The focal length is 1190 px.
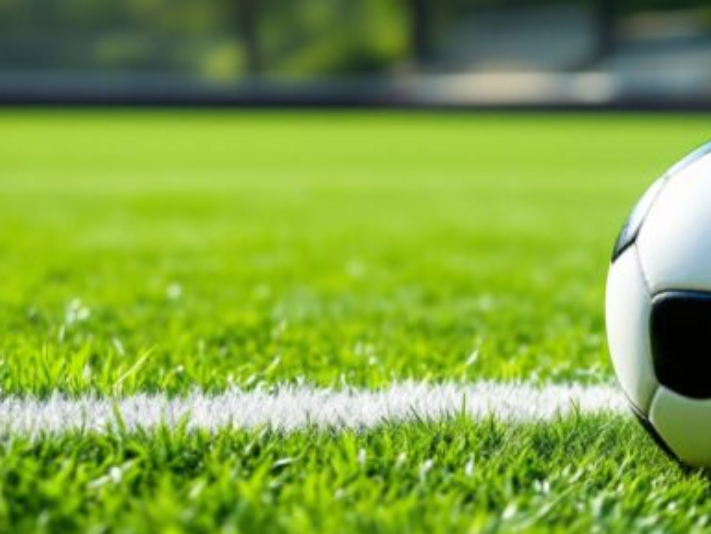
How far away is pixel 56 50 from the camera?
53.0 metres

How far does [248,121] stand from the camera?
30638 mm

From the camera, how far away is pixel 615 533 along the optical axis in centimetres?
183

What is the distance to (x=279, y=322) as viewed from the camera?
3.76 meters

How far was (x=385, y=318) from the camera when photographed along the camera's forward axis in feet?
12.8

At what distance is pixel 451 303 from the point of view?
4.22 m

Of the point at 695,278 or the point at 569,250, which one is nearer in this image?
the point at 695,278

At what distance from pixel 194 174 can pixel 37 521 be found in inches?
415

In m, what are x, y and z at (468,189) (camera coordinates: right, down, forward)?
(0.98, -0.67, 10.27)

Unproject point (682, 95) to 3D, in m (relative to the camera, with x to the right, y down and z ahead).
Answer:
(9.03, -4.74, 32.17)

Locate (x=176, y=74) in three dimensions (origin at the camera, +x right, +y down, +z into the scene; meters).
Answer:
(-8.40, -9.06, 56.70)

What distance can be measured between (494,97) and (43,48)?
2429 cm

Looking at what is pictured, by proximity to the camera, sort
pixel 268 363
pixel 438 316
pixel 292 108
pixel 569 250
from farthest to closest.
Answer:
pixel 292 108 → pixel 569 250 → pixel 438 316 → pixel 268 363

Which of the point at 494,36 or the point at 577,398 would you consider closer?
the point at 577,398

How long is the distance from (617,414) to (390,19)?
58.9 m

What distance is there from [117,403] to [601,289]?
2585mm

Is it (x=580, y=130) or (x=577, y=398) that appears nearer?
(x=577, y=398)

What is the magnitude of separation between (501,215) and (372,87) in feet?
125

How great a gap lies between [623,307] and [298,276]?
2.83 metres

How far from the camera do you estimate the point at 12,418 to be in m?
2.41

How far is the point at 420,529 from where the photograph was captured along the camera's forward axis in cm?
181

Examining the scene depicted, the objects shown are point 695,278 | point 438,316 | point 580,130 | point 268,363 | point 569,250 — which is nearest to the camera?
point 695,278

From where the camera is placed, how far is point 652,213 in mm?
2257
